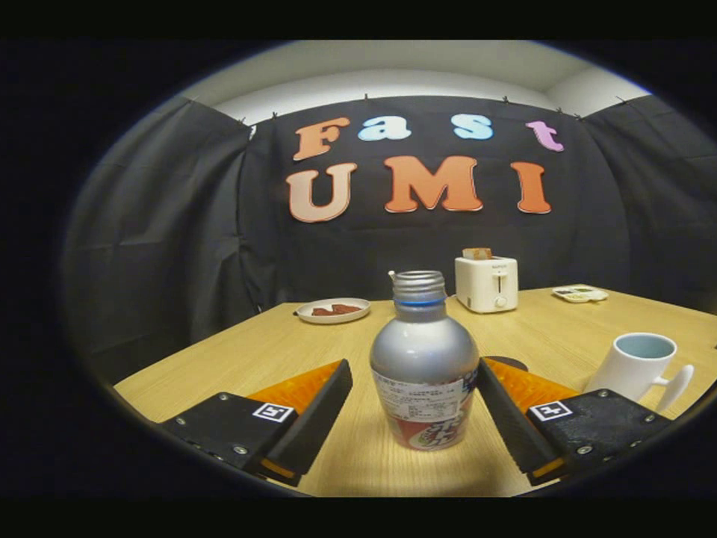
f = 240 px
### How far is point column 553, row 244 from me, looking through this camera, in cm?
58.5 centimeters

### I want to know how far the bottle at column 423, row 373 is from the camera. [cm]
10.8 centimeters

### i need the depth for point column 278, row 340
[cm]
44.4 centimeters

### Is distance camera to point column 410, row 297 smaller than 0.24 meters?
Yes

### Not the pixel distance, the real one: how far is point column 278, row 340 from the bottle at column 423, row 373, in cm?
39.8 centimeters

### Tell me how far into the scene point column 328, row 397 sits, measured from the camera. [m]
0.105 meters

